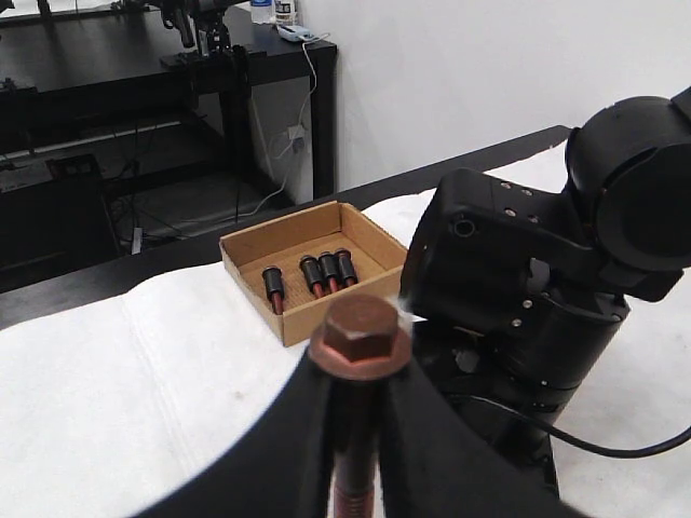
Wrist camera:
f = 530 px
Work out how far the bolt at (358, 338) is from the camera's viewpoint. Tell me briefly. Roughly 0.094 meters.
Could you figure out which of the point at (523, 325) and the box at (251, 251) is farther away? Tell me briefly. The box at (251, 251), I'd say.
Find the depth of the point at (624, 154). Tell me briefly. Maybe 0.229 meters.
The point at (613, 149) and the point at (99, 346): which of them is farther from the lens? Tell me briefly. I'd go with the point at (99, 346).
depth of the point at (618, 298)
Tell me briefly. 0.269 meters from the camera.
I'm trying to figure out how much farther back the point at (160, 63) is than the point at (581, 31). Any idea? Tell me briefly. Depth difference is 0.479 meters.
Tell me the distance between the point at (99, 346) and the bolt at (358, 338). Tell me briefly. 0.468 meters
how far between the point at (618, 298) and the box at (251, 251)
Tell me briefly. Somewhere around 0.409 meters.
